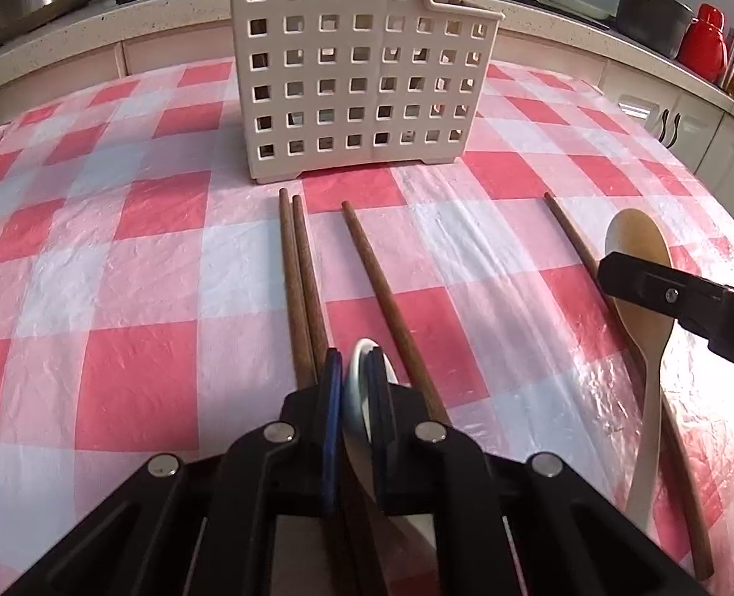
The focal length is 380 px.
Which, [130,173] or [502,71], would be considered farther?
[502,71]

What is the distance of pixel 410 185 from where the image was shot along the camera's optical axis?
0.724 ft

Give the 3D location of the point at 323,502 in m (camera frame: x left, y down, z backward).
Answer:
(0.009, 0.043, -0.070)

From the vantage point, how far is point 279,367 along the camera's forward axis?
5.63 inches

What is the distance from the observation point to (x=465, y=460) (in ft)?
0.24

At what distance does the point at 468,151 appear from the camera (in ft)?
0.84

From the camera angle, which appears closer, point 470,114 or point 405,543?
point 405,543

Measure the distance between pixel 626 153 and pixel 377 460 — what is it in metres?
0.40

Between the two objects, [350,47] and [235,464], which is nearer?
[235,464]

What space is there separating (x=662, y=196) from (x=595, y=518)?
33.9cm

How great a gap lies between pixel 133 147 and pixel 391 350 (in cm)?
24.5

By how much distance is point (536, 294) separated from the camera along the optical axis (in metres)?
0.18

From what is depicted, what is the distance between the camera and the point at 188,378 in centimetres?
13.6

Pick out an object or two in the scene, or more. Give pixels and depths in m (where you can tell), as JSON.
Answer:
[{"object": "basket", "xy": [345, 68], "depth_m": 0.165}, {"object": "tablecloth", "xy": [113, 294], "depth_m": 0.153}, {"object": "single", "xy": [388, 294], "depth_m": 0.166}, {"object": "white spoon", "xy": [360, 355]}]

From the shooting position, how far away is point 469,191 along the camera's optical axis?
0.732 feet

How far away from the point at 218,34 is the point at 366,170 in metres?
0.29

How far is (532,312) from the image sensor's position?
169 mm

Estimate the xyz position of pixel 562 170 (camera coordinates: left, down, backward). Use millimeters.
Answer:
(-156, -98, -258)
